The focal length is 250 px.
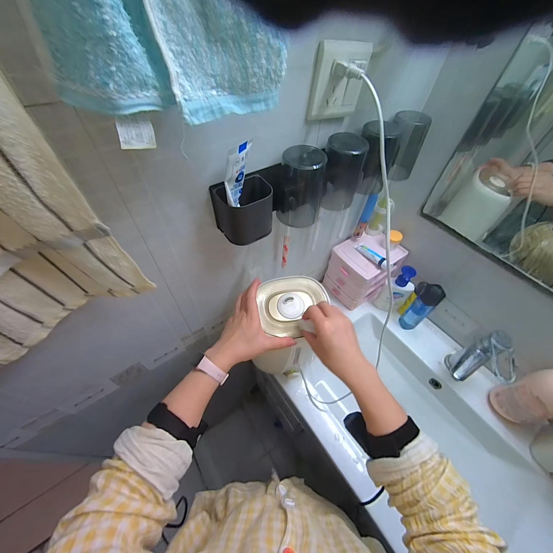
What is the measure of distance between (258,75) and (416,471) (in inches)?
17.52

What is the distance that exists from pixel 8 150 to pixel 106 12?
0.334 ft

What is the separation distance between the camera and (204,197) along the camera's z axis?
34.7cm

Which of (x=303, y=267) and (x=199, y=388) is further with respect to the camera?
(x=303, y=267)

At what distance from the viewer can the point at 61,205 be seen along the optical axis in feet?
0.654

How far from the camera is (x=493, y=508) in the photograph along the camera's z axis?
20.17 inches

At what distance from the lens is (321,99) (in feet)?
1.113

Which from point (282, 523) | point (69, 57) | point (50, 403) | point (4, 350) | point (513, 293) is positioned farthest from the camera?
point (513, 293)

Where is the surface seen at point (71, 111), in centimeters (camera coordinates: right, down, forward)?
(-17.9, -14.4, 21.4)

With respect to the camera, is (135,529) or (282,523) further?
(282,523)

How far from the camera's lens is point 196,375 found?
0.370m

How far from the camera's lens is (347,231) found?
2.266 feet

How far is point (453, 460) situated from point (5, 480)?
176.7cm

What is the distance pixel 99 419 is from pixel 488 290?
932mm

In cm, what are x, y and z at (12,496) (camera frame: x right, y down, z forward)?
(-115.1, 96.3, 107.7)

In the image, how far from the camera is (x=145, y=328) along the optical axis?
478 millimetres

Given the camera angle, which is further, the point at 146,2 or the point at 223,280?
the point at 223,280

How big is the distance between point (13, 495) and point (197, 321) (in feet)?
4.623

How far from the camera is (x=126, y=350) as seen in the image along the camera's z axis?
49.1 centimetres

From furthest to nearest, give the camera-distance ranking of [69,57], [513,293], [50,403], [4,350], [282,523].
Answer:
[513,293] → [50,403] → [282,523] → [4,350] → [69,57]

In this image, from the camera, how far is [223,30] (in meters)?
0.181

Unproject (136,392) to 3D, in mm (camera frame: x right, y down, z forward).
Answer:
(-345, 284, 605)

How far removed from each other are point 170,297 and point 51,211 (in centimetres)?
26.6
